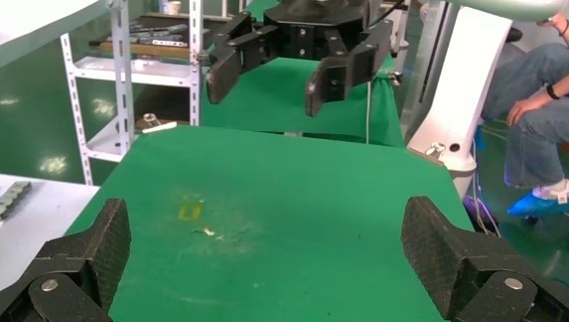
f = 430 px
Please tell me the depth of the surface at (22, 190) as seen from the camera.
That's 73.7 cm.
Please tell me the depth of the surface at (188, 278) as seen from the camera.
That's 51.6 cm.
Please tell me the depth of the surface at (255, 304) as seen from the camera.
That's 49.7 cm.
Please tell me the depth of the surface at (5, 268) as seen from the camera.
That's 59.0 cm.
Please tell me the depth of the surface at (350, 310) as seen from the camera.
That's 51.0 cm.
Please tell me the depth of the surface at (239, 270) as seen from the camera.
That's 53.8 cm.
